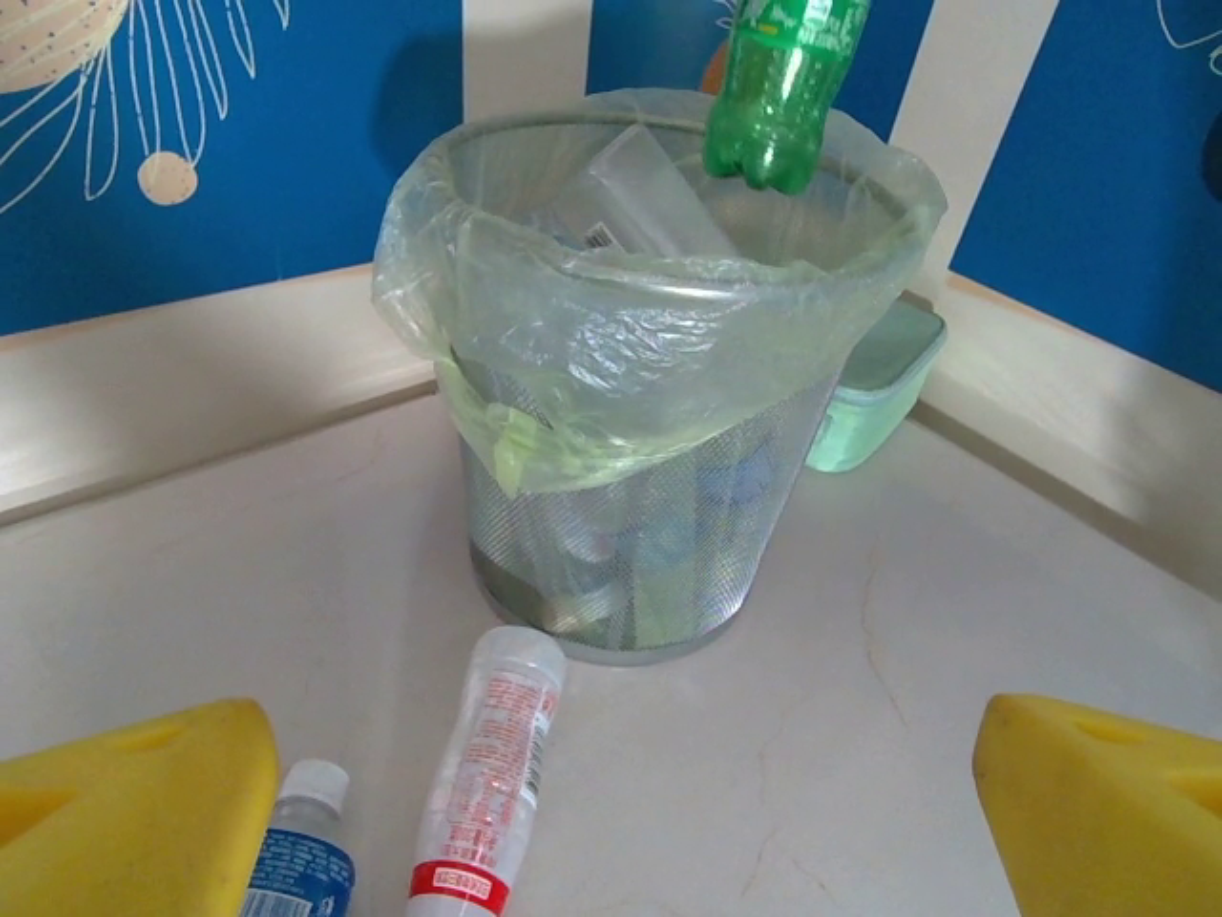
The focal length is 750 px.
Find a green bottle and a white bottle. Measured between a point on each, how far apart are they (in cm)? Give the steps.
Green bottle: pixel (791, 46), depth ≈ 36.9 cm
White bottle: pixel (478, 822), depth ≈ 35.2 cm
Offset across the image ≈ 40.5 cm
Depth offset = 36.9 - 35.2 = 1.7 cm
Total distance = sqrt(offset across the image^2 + depth offset^2) = sqrt(40.5^2 + 1.7^2) = 40.5 cm
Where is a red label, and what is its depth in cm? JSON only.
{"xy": [443, 877], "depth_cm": 33.6}
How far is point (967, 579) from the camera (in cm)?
59.1
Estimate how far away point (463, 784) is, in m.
0.365
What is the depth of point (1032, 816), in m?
0.083
